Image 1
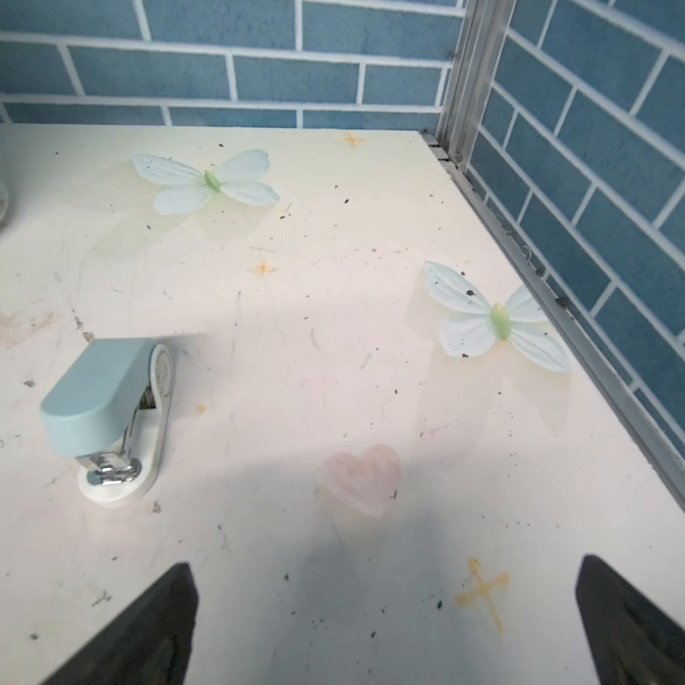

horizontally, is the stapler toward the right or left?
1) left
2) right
1
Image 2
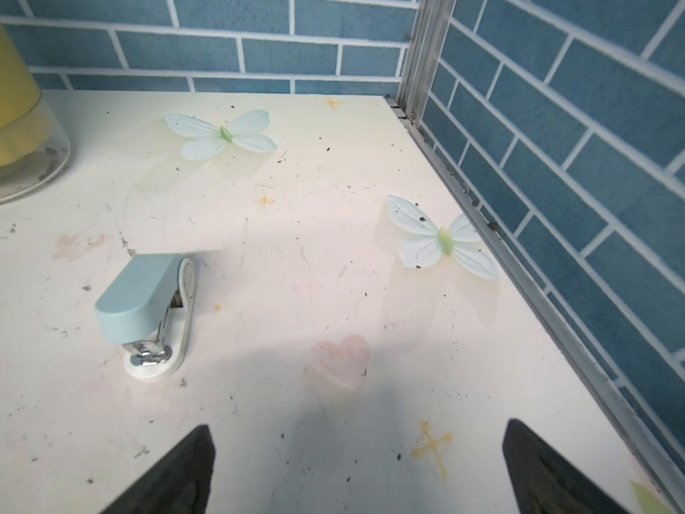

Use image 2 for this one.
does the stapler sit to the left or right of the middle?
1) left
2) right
1
